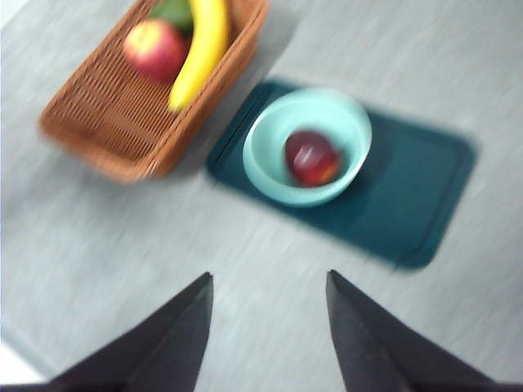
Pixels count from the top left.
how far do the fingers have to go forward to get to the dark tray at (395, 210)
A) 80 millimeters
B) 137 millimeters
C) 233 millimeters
C
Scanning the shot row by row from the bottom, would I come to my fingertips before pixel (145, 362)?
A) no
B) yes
A
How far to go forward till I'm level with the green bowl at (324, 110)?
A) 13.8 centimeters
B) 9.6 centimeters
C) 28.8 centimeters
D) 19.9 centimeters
C
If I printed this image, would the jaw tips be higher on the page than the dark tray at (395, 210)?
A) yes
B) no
B
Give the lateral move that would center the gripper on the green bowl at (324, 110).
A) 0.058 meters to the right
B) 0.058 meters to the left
A
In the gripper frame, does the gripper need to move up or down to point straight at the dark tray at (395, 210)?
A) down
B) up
A
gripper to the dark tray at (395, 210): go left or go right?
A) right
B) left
A
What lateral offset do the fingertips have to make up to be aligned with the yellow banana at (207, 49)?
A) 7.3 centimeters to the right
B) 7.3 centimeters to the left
B
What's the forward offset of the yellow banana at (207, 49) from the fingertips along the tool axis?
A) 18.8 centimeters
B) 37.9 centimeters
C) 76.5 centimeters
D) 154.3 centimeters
B
